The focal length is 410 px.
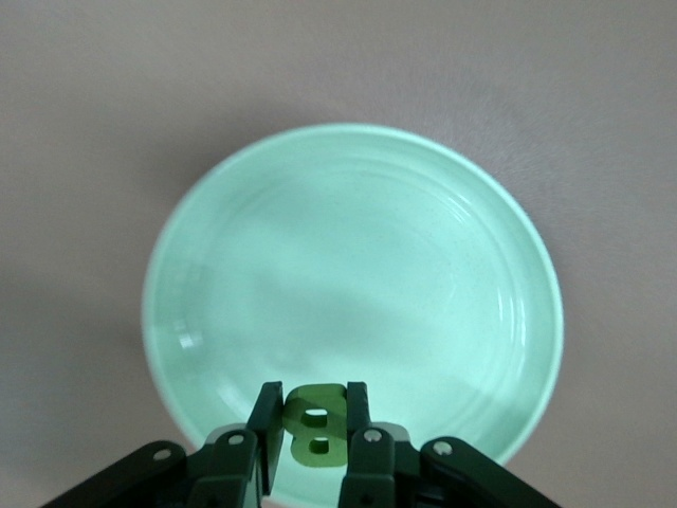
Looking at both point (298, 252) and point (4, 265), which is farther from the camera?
point (4, 265)

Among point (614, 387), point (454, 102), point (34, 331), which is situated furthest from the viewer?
point (34, 331)

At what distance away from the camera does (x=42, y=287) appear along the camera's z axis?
22.8 centimetres

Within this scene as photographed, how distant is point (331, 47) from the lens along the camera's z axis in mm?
189

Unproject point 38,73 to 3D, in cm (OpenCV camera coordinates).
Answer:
(-15.2, -9.1, 20.4)

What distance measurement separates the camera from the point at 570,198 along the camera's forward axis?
0.19 metres

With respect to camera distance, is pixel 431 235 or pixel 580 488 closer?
pixel 431 235

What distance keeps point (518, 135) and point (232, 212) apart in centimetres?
14.0

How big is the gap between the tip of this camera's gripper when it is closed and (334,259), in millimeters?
71

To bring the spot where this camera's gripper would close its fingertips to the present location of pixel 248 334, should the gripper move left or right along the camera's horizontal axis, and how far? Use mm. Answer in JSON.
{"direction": "left", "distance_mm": 38}

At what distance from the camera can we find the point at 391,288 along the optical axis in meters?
0.20

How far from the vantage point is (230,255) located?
0.681 ft

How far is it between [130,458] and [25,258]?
0.18 m

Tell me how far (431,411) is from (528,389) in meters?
0.05

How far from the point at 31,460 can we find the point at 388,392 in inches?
9.05

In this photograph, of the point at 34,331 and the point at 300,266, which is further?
the point at 34,331

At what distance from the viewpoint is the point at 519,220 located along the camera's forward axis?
17.1 cm

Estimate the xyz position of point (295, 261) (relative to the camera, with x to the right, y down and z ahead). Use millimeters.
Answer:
(-23, 3, 207)

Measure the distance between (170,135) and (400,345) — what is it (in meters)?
0.16

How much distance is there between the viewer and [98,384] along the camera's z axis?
0.782ft

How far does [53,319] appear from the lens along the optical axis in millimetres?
232

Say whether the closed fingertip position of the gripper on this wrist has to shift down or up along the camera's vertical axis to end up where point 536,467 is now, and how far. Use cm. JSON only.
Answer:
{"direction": "down", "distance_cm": 5.7}

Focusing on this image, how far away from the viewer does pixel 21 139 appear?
0.693 ft

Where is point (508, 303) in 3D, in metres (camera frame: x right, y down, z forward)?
(0.081, 0.023, 0.196)

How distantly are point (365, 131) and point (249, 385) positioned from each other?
14.6cm

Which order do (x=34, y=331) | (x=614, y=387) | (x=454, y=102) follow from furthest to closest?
(x=34, y=331)
(x=614, y=387)
(x=454, y=102)

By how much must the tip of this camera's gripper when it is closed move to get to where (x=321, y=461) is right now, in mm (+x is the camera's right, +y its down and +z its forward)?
(3, 18, -11)
